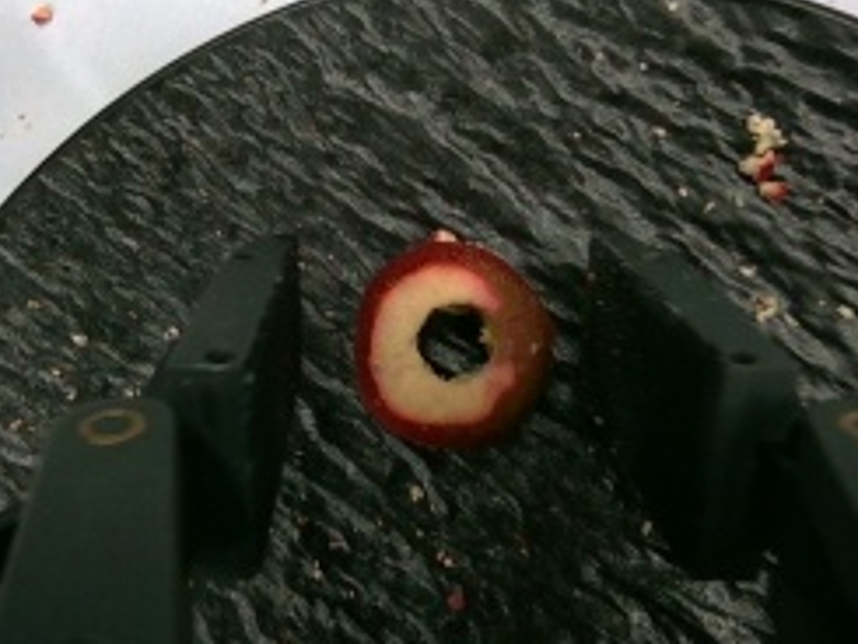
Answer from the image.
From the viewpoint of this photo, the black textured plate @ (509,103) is 12 centimeters away.
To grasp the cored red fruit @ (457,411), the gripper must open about 3 centimeters.
